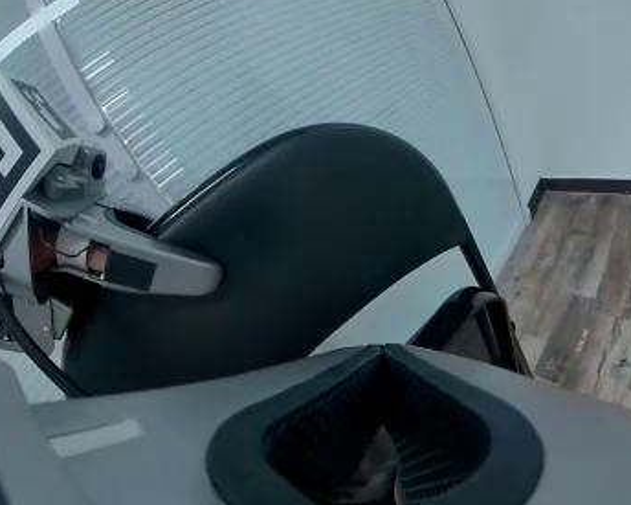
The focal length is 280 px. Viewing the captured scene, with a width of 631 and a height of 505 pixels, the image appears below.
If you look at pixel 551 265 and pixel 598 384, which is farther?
pixel 551 265

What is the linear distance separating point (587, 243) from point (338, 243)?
115.2 cm

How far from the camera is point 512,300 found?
0.881m

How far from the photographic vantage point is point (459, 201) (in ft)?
2.765

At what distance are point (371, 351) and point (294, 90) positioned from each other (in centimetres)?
59.0

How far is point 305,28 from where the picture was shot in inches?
20.24

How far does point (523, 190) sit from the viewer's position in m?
1.018

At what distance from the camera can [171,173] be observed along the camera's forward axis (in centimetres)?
49.1

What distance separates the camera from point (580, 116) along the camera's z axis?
68.2 cm

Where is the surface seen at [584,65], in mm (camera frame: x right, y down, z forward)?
(941, -675, 537)

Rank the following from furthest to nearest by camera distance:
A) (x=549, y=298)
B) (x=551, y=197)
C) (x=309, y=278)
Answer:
(x=551, y=197) → (x=549, y=298) → (x=309, y=278)

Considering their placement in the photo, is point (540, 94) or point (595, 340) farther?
point (540, 94)

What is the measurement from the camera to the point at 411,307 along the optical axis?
845 millimetres

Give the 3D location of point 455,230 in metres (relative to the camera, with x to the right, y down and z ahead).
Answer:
(0.151, -0.022, 0.271)

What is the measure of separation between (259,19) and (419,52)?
482mm

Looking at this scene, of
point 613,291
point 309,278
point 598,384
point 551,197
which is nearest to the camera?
point 309,278

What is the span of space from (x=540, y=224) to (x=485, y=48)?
33.18 inches

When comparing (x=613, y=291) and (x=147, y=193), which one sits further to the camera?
(x=613, y=291)

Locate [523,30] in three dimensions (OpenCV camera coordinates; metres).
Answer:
(0.742, -0.842, 0.628)

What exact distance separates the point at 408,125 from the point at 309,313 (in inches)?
25.93

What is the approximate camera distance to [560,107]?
729mm

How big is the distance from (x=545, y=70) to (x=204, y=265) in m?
1.281

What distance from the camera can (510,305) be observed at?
87.4 centimetres
